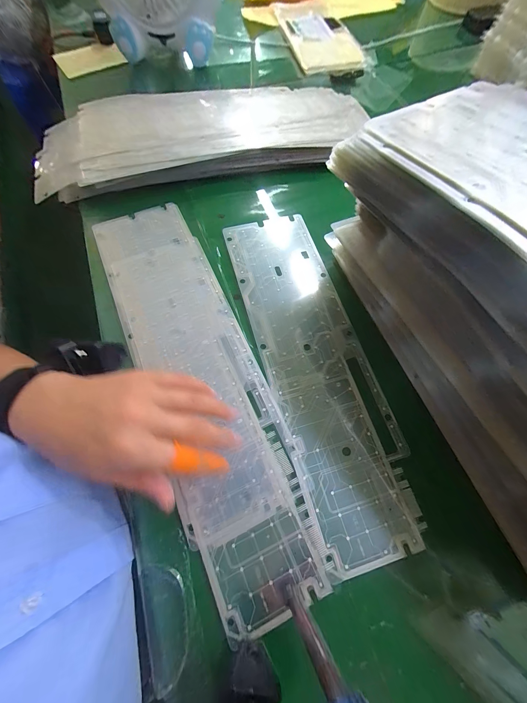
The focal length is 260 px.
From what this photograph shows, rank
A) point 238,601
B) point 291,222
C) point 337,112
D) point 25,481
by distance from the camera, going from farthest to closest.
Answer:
point 337,112
point 291,222
point 238,601
point 25,481

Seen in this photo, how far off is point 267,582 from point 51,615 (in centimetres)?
15.3

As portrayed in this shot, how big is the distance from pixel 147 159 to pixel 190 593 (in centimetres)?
51.9

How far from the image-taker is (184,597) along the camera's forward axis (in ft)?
0.73

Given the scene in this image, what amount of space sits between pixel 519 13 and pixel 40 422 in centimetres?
93.0

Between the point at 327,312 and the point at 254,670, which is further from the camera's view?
the point at 327,312

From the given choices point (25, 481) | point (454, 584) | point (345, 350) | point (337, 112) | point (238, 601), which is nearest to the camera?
point (25, 481)

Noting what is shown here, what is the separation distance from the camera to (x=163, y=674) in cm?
20.7

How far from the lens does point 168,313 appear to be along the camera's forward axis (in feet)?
1.06

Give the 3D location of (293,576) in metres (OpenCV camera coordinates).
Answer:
(0.026, 0.195, 0.229)

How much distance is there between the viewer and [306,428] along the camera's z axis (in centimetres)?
27.6

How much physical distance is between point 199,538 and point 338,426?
0.552 feet

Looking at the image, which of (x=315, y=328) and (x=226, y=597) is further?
(x=315, y=328)

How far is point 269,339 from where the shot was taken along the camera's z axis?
31.3 cm

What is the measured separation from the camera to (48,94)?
39.44 inches

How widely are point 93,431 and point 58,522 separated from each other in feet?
0.27

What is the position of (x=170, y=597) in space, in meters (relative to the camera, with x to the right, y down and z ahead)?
(-0.079, 0.208, 0.224)

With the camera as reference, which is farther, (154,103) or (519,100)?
(154,103)

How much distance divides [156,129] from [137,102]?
0.07 meters

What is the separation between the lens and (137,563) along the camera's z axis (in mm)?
232

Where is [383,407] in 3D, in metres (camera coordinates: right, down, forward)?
(0.129, 0.060, 0.285)

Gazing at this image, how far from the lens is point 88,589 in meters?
0.19

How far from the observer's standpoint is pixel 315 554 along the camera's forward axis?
0.23 metres
